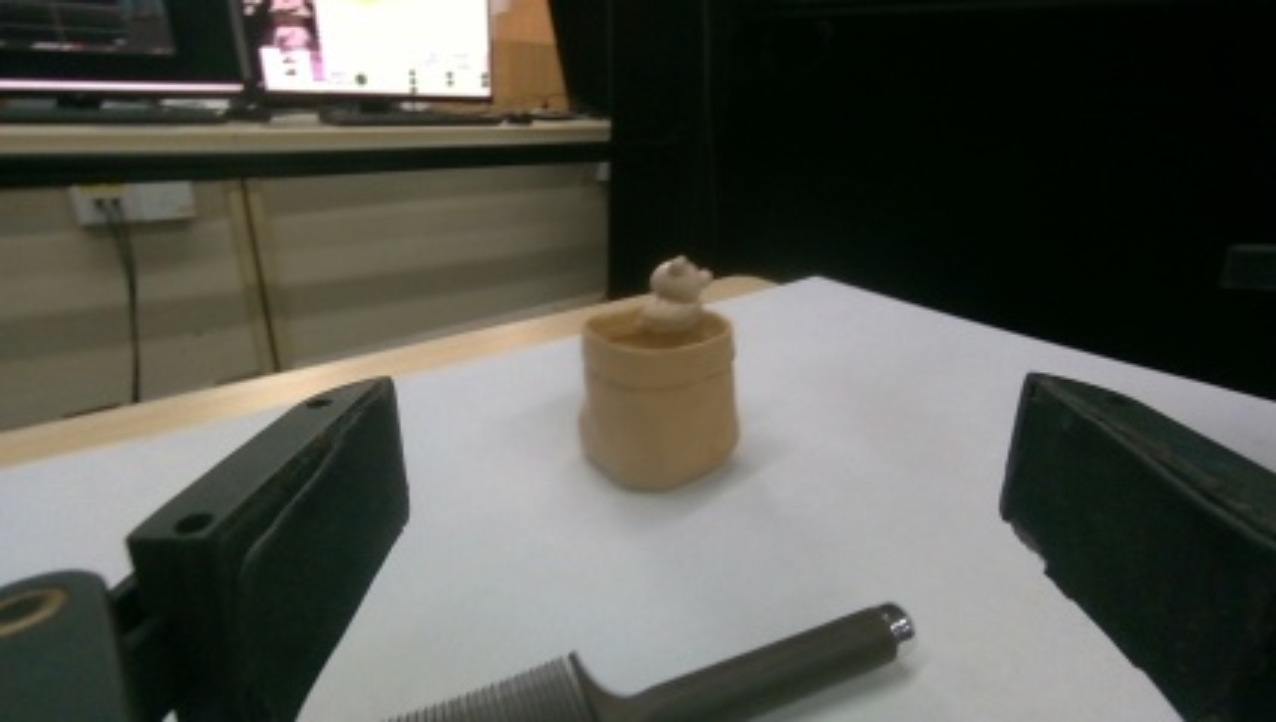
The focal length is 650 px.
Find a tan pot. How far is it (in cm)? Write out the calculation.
Location: (657, 413)
Opposite edges: (588, 400), (732, 400)
Size in the image = 732 - 588 = 144 px
Physical size ≈ 7.2 cm
Distance = focal length * physical size / size in the image = 650 * 7.2 / 144 = 32.5 cm
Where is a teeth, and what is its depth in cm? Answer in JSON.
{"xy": [546, 687], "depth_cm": 21.0}
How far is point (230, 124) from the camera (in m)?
1.329
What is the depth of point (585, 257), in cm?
187.6
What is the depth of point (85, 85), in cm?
131.2
